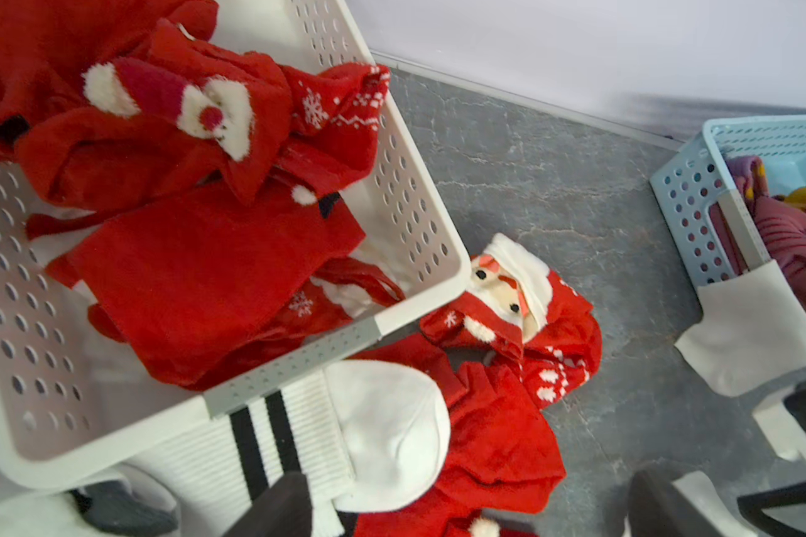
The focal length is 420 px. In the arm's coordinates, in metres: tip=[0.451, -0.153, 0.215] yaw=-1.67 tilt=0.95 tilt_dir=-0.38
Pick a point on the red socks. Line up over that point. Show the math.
Red socks: pixel (499, 435)
Where the gripper would land: (352, 478)
Gap right in the picture ≈ 0.089 m
Gap up in the picture ≈ 0.022 m
Picture right, in the arm's axes = (cos(yaw), sin(yaw)) = (cos(-1.67), sin(-1.67)) = (-0.099, -0.995)
Picture up, in the arm's axes = (-sin(yaw), cos(yaw)) = (0.995, -0.099)
Move = gap right * picture right + gap up * picture up = 0.089 * (-0.099, -0.995) + 0.022 * (0.995, -0.099) = (0.013, -0.091) m
Target = tip + move = (0.451, -0.153) + (0.013, -0.091) = (0.464, -0.244) m
Distance to move = sqrt(0.013^2 + (-0.091)^2) = 0.092 m
Lined up to begin with (within 0.02 m)? 0.092 >= 0.02, so no
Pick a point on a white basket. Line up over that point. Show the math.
White basket: pixel (416, 213)
Where the gripper would land: (352, 478)
Gap right in the picture ≈ 0.020 m
Gap up in the picture ≈ 0.144 m
Picture right, in the arm's axes = (cos(yaw), sin(yaw)) = (cos(-1.67), sin(-1.67)) = (-0.099, -0.995)
Picture up, in the arm's axes = (-sin(yaw), cos(yaw)) = (0.995, -0.099)
Move = gap right * picture right + gap up * picture up = 0.020 * (-0.099, -0.995) + 0.144 * (0.995, -0.099) = (0.141, -0.034) m
Target = tip + move = (0.451, -0.153) + (0.141, -0.034) = (0.592, -0.187) m
Distance to move = sqrt(0.141^2 + (-0.034)^2) = 0.145 m
Lined up to begin with (within 0.02 m)? 0.145 >= 0.02, so no
